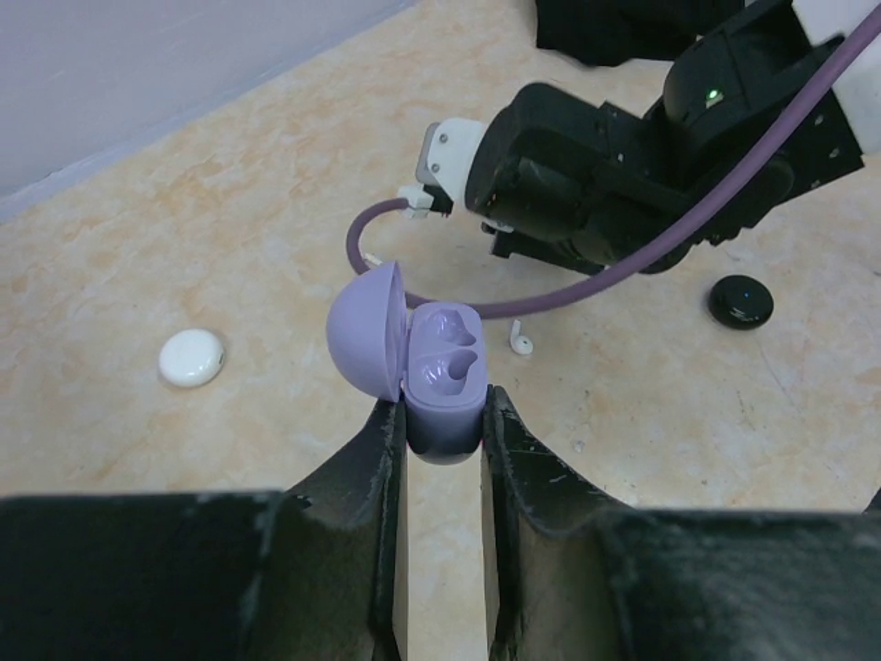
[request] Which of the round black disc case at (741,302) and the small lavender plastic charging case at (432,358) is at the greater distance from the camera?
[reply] The round black disc case
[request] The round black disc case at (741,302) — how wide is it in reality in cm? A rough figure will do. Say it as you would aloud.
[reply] Five centimetres
